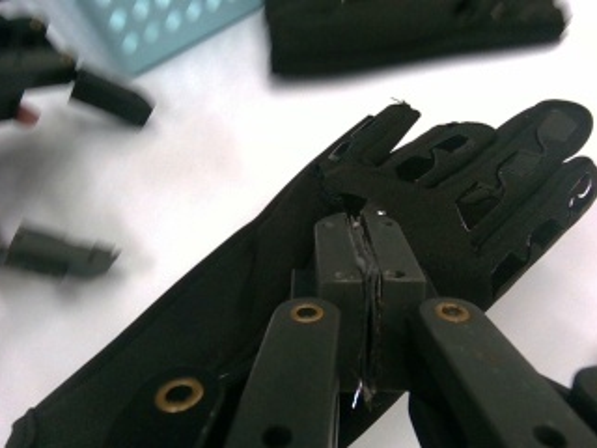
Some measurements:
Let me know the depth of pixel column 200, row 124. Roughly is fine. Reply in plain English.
About 24 cm from the camera.
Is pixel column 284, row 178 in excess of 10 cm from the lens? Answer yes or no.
yes
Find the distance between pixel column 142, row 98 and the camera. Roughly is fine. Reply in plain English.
Close to 24 cm.
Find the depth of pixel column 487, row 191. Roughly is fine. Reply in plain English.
Roughly 12 cm.
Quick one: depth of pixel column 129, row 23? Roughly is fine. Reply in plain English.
I'd say 24 cm.
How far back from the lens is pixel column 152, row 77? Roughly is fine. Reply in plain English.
Pixel column 152, row 77 sits about 27 cm away.
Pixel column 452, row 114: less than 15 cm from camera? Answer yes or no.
no
